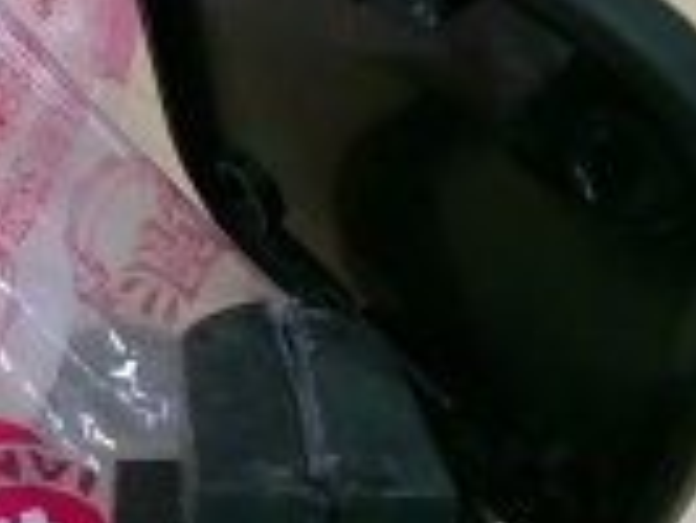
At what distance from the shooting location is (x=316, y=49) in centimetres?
10.1

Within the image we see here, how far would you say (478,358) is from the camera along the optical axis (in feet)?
0.307

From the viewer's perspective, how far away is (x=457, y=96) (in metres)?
0.072

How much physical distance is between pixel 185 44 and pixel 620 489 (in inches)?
2.55

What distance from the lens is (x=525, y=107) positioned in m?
0.064

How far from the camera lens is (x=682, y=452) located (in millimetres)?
89

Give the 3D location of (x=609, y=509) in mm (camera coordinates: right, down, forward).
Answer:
(23, 22, 106)

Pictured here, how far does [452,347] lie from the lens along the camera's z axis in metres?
0.096

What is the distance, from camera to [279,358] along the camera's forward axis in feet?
0.340

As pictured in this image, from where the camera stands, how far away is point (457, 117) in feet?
0.249

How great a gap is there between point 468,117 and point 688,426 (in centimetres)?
3.3

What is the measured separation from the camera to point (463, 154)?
0.301ft

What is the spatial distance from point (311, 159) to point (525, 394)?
0.125 feet

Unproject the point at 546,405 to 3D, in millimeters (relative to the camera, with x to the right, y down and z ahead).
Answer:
(15, 11, 91)

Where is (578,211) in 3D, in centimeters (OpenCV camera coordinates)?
(1.3, -0.3, 6.6)

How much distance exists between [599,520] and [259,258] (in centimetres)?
5.7

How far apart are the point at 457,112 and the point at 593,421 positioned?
33mm
